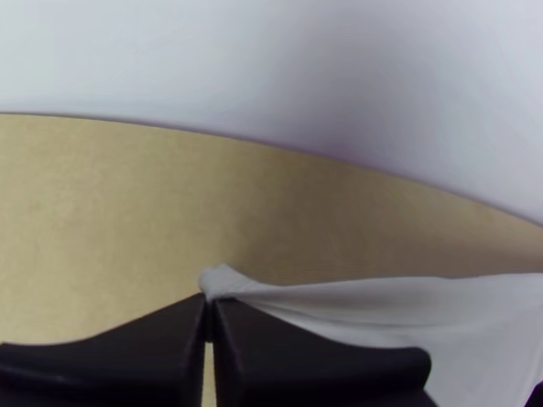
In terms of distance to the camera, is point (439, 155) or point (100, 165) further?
point (439, 155)

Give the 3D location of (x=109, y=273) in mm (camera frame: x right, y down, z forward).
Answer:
(-88, 39, 156)

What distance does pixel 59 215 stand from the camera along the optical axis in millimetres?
159

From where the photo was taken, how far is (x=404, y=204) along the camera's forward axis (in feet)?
0.849

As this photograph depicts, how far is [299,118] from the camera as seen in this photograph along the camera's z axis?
236 millimetres

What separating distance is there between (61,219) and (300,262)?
15.1 cm

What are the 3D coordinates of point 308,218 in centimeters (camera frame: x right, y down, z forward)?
(2.5, 1.0, 21.7)

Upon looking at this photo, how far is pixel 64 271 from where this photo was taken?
0.146 m

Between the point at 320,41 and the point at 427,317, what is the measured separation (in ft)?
0.679

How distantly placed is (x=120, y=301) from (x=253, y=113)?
0.158 meters

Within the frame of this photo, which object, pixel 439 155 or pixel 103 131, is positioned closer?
pixel 103 131

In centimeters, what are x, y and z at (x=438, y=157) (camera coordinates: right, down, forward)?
(16.9, -4.6, 28.4)

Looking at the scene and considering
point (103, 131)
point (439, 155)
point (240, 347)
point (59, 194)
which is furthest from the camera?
point (439, 155)

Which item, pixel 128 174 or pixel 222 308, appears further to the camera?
pixel 128 174

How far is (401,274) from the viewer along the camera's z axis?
22.2cm

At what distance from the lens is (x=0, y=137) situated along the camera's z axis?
165 millimetres

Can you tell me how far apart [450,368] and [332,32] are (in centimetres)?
25.8

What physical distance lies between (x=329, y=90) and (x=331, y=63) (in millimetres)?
24

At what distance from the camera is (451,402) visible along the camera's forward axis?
0.611ft

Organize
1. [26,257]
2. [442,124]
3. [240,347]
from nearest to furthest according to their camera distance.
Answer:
1. [240,347]
2. [26,257]
3. [442,124]

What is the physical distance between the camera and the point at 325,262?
0.673ft

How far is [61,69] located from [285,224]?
18.5cm

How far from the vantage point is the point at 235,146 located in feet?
0.740
